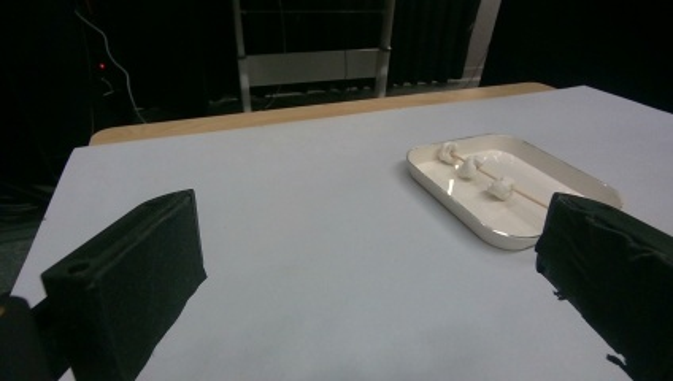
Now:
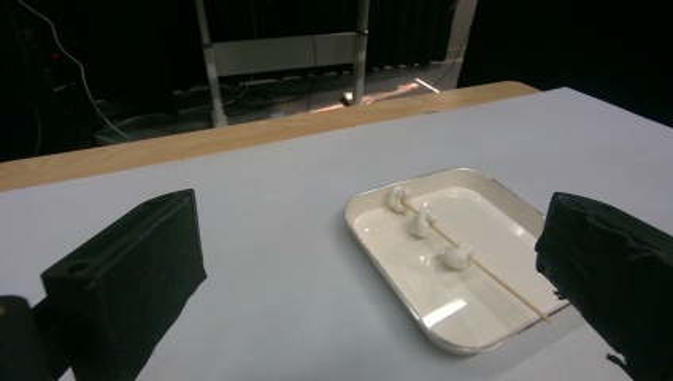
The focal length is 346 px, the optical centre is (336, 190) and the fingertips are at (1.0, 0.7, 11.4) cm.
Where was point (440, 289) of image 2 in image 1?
[489, 212]
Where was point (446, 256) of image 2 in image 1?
[493, 186]
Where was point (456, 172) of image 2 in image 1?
[495, 136]
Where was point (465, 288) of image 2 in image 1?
[508, 211]
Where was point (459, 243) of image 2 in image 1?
[503, 178]
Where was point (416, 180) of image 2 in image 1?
[462, 141]
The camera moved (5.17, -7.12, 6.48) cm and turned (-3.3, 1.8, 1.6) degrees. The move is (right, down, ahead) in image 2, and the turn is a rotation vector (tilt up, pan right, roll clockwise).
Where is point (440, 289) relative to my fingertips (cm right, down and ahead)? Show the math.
Same point in image 1: (489, 212)
Lens distortion: small
Without the rotation = (489, 212) rotated by (3.3, -1.8, -1.6) degrees = (476, 188)
Shift in y = 188 - 289 = -101 px
Pixels from centre = 188 - 190 = -2 px
Depth = (focal length × move down - pixels from centre × move ahead) / shift = (346 × (-7.12) - (-2) × 6.48) / (-101) = (-2463.52 - (-12.96)) / (-101) = -2450.56 / (-101) = 24.3 cm
Right of the camera = (x - centre x) × depth / focal length = (440 - 336) × 24.3 / 346 = 7.3 cm
Down from the camera = (y - centre y) × depth / focal length = (289 - 190) × 24.3 / 346 = 7.0 cm
Offset = (right, down, depth) - fingertips = (7.3, 7.0, 24.3) - (1.0, 0.7, 11.4) = (6.3, 6.3, 12.9) cm
If I closed now, would that point be between the fingertips? no
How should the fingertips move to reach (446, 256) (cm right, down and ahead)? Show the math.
Same point in image 1: (493, 186)
Lens distortion: small
Without the rotation = (493, 186) rotated by (3.3, -1.8, -1.6) degrees = (480, 162)
Shift in y = 162 - 256 = -94 px
Pixels from centre = 162 - 190 = -28 px
Depth = (focal length × move down - pixels from centre × move ahead) / shift = (346 × (-7.12) - (-28) × 6.48) / (-94) = (-2463.52 - (-181.44)) / (-94) = -2282.08 / (-94) = 24.3 cm
Right of the camera = (x - centre x) × depth / focal length = (446 - 336) × 24.3 / 346 = 7.7 cm
Down from the camera = (y - centre y) × depth / focal length = (256 - 190) × 24.3 / 346 = 4.6 cm
Offset = (right, down, depth) - fingertips = (7.7, 4.6, 24.3) - (1.0, 0.7, 11.4) = (6.7, 3.9, 12.9) cm
If I closed now, would that point be between the fingertips? no
